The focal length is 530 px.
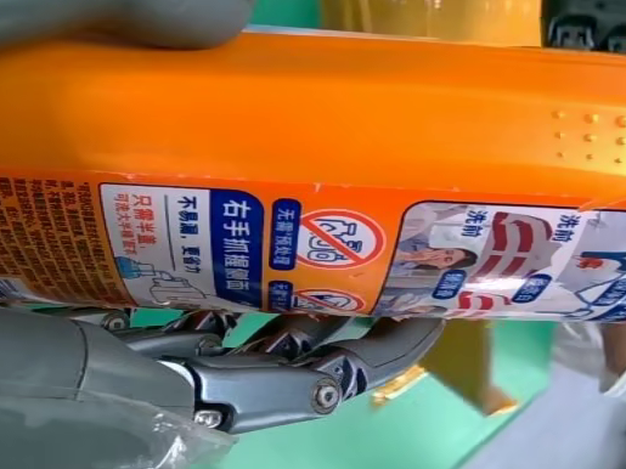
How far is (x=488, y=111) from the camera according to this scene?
0.096m

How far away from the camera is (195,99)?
0.094 m

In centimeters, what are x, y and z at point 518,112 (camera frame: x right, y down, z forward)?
(3.7, -2.2, 9.7)

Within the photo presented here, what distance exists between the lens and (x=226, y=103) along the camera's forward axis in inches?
3.71

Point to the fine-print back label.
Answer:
(248,249)

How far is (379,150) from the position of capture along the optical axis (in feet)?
0.317

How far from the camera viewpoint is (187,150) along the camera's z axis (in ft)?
0.313

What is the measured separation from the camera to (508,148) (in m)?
0.097

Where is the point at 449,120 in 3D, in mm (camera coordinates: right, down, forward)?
(24, -20, 96)

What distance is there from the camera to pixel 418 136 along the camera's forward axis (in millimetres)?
96

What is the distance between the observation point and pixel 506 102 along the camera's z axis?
0.317 ft
